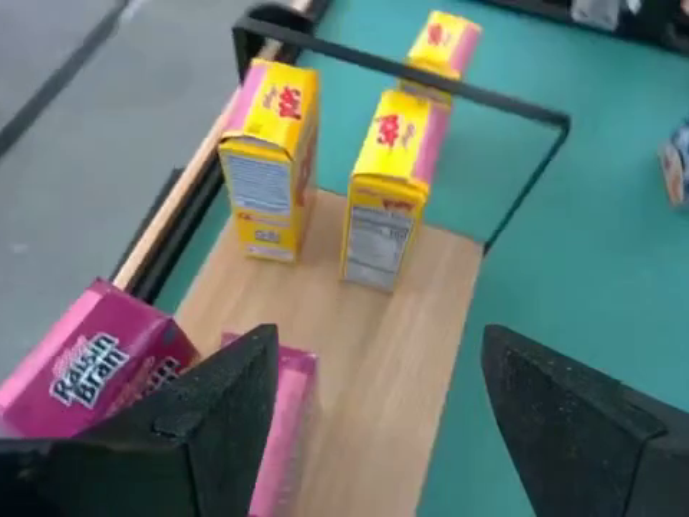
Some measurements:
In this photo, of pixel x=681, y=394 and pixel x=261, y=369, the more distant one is pixel x=681, y=394.
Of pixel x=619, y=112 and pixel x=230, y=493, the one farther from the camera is pixel x=619, y=112.
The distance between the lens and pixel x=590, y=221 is 0.438m.
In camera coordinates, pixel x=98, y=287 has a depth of 0.202m.
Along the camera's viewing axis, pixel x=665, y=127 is 0.498m out.
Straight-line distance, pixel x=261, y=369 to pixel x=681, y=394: 0.404m.
